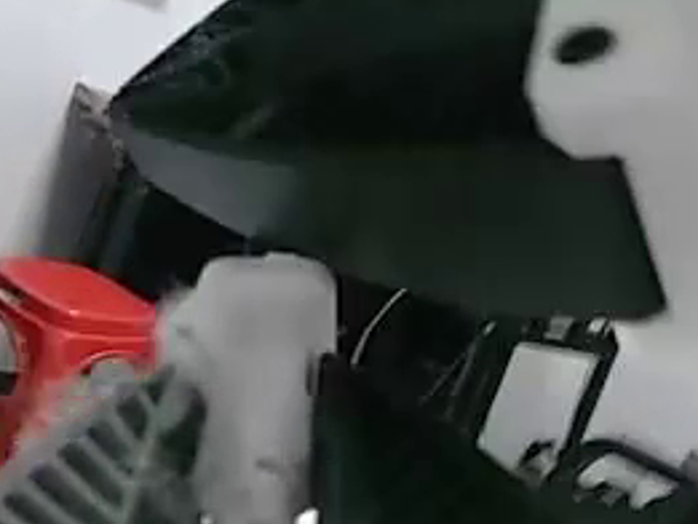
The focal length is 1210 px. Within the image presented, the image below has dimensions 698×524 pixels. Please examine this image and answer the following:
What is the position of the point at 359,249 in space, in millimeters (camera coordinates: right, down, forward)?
(1, -1, 131)

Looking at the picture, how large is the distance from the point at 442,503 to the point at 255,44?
0.187ft

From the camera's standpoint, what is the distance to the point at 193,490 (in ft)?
0.37

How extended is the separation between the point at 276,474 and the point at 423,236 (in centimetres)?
2.9

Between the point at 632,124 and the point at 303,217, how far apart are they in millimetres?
40

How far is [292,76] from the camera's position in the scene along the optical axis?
0.13 meters

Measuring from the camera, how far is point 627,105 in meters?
0.10

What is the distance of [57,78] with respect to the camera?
1.81 metres

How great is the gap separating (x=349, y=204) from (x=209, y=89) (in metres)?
0.02

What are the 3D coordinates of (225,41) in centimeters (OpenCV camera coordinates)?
(-1.4, -2.6, 14.0)

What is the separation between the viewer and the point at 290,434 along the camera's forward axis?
0.12 meters

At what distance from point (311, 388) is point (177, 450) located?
0.01 meters

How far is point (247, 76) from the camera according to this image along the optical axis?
0.13m

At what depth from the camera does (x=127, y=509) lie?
10.2cm

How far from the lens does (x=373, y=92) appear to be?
0.400 ft

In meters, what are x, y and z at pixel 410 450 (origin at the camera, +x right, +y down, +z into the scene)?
(0.005, 0.016, 0.110)

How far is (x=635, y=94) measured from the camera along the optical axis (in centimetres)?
10.4
